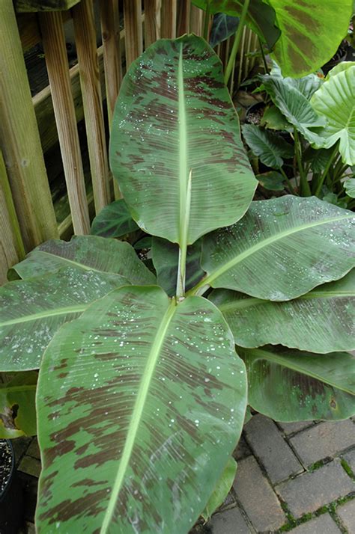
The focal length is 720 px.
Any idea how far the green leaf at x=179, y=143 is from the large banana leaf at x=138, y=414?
0.72m
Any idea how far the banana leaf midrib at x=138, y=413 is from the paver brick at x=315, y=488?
0.86m
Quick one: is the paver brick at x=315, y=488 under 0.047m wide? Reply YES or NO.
NO
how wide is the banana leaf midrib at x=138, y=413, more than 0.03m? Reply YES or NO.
NO
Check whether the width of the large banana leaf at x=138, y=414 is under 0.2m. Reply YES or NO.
NO
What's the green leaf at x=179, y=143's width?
0.32m
